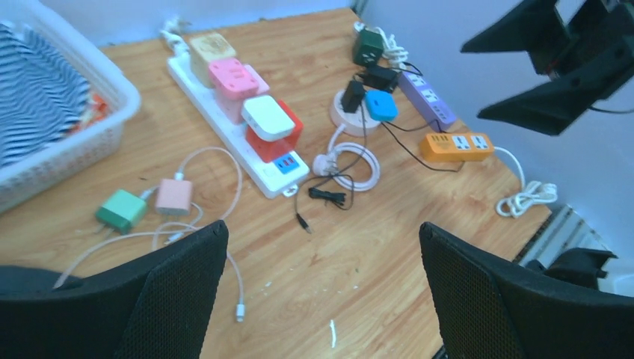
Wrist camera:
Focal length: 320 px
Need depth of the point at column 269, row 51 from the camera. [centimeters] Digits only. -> 67.7
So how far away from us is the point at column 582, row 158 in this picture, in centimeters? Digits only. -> 66.0
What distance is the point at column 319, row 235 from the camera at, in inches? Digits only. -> 19.4
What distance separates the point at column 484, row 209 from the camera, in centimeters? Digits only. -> 62.6
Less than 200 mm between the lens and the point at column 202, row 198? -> No
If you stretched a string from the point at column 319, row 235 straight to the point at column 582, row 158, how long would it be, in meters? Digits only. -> 0.583
